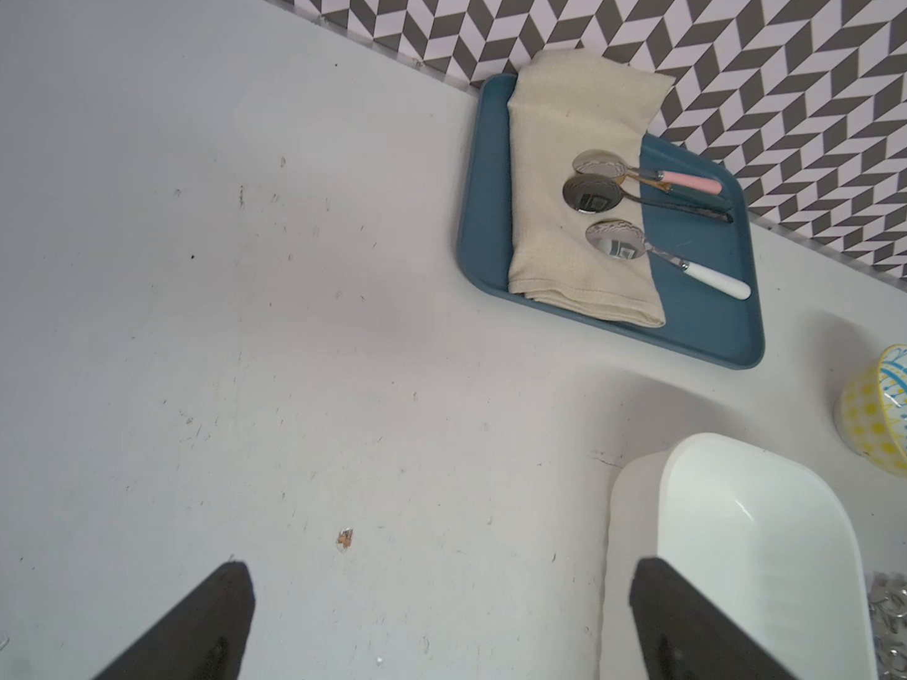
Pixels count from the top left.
the blue tray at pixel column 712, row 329 forward separation from the jaw tips along the approach axis (m): 0.291
the cloth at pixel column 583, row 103 fingertip range (m): 0.424
the blue tray sideways distance from gripper (m): 0.293 right
